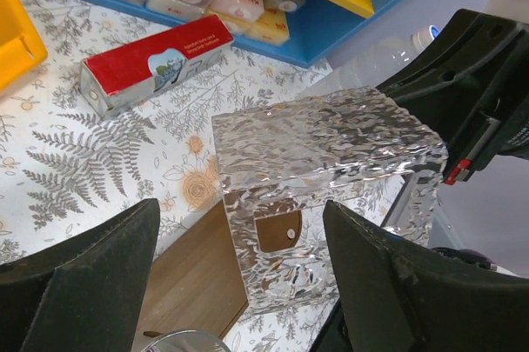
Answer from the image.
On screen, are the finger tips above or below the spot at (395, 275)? above
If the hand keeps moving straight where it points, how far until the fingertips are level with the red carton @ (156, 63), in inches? approximately 8.8 in
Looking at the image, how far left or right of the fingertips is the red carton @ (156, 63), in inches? 3.6 in to the left
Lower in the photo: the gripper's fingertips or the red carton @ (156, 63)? the gripper's fingertips
